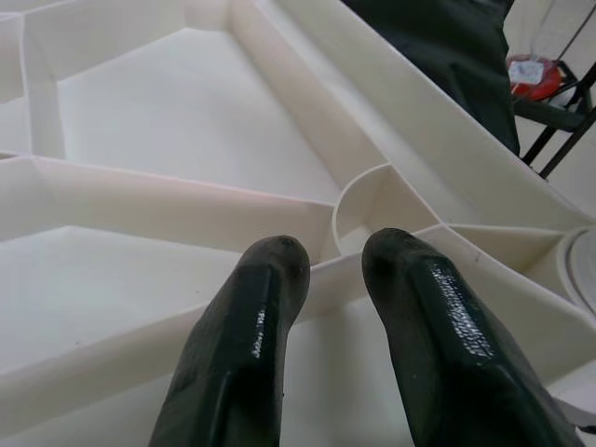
From the camera, how far is the spot at pixel (378, 123) (cm)?
17.3

how far is the spot at pixel (90, 405) from the spot at pixel (283, 201) in real life
[cm]
7.6

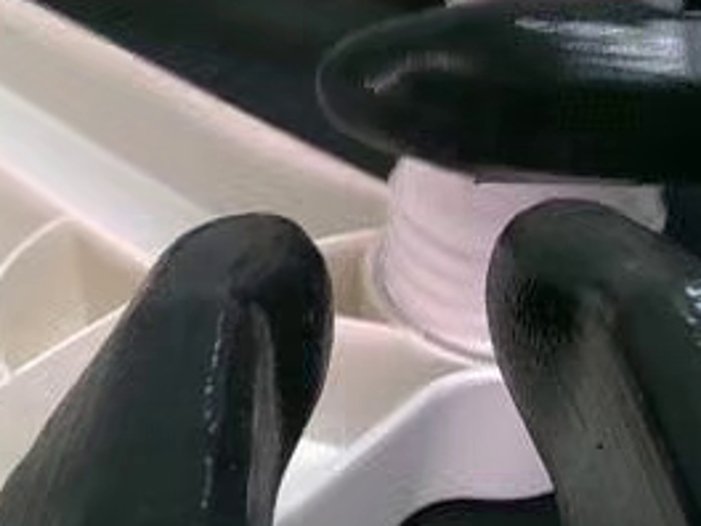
From the camera, how far is the spot at pixel (290, 181) (cm)?
23.2

how far is the spot at pixel (304, 176) from the spot at pixel (651, 30) in real life
[cm]
9.1

